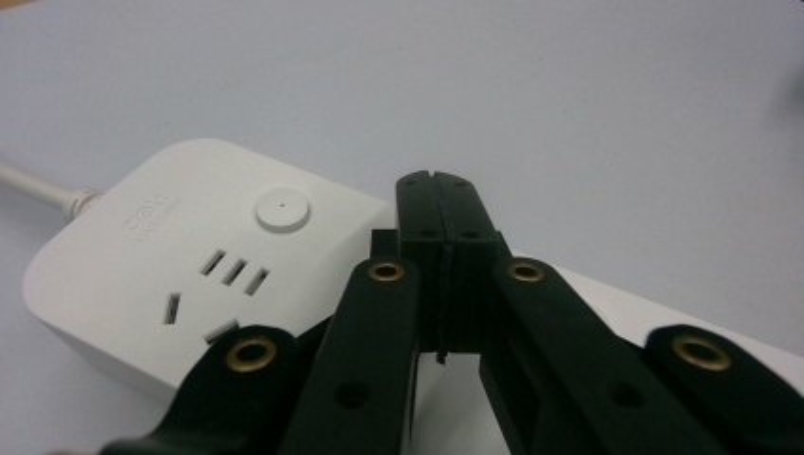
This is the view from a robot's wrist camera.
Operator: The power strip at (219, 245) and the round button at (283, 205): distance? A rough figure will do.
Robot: 2 centimeters
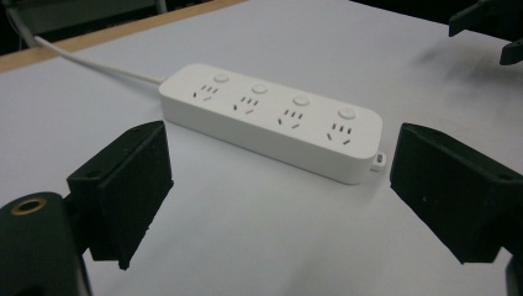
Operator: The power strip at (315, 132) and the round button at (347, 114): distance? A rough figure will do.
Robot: 4 centimeters
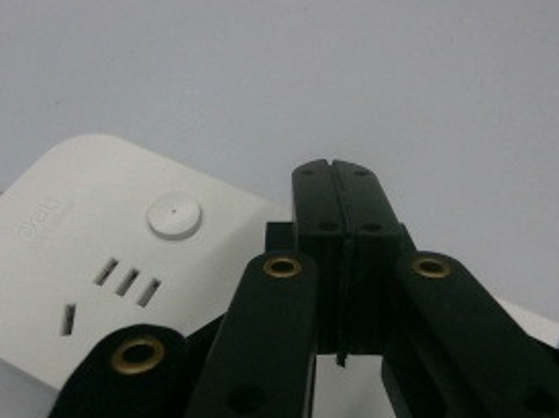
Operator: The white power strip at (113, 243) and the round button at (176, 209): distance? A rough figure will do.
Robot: 2 centimeters
